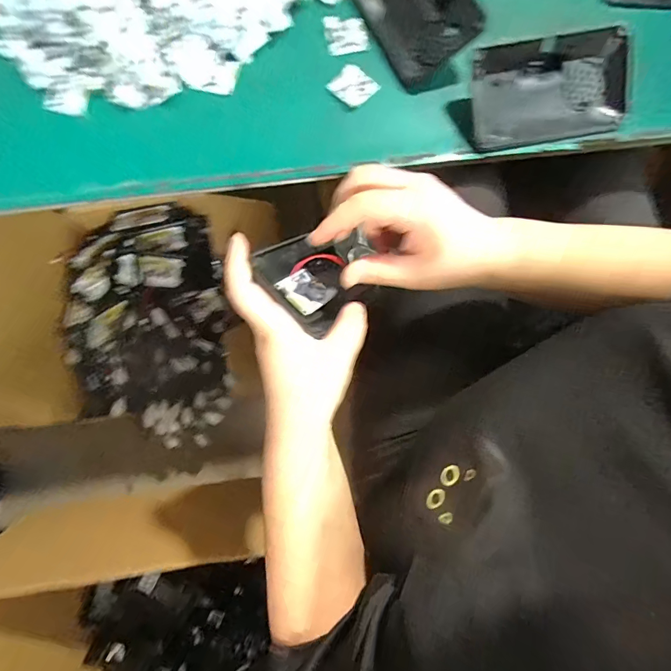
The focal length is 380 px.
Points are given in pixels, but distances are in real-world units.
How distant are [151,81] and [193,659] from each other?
109.8cm

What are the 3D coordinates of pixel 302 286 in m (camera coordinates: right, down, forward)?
(-0.027, -0.039, 0.306)

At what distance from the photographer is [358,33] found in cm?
38.7

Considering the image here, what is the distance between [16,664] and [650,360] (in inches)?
56.49

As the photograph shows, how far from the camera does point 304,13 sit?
0.390 m

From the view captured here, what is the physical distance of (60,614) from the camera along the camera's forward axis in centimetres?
79.1

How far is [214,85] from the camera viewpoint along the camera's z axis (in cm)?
37.1

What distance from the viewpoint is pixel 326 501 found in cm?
27.0

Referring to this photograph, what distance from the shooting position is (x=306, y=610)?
27.0 centimetres

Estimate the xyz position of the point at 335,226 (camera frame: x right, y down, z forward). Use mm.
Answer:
(0, -75, 260)

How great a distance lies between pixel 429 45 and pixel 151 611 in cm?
114.6

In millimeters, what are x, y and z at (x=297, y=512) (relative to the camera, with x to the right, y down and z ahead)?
(-27, 124, 267)

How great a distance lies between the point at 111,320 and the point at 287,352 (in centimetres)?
69.3

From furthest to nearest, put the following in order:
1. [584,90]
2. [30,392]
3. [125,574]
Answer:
[30,392] → [125,574] → [584,90]

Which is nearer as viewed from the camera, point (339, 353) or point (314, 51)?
point (339, 353)

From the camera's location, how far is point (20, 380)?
30.70 inches

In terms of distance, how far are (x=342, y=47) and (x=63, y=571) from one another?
2.412 feet

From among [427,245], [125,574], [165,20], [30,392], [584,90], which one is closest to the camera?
[427,245]

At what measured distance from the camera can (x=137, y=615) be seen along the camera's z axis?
84.3 cm

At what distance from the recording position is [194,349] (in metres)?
0.819

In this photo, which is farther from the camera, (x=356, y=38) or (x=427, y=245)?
(x=356, y=38)

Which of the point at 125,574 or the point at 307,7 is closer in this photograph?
the point at 307,7

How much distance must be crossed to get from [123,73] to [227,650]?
3.596ft
